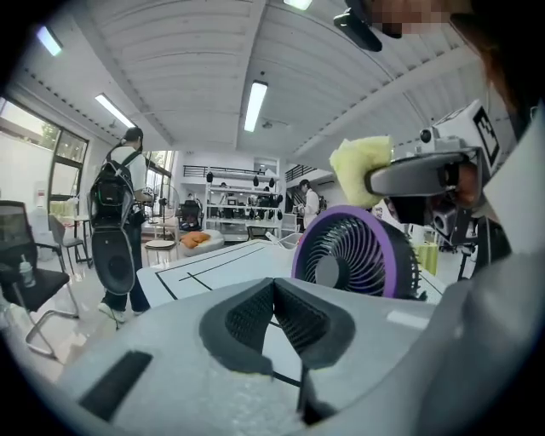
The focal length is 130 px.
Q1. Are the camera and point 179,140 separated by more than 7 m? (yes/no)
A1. no

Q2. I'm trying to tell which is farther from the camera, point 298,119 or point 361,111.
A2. point 298,119

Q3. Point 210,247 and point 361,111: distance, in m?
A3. 3.76 m

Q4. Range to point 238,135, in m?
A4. 3.03 m

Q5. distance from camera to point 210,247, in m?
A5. 2.29 m

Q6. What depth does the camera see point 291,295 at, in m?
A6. 0.08 m

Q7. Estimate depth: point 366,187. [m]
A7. 0.10 m

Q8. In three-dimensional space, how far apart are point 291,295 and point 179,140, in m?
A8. 4.51 m

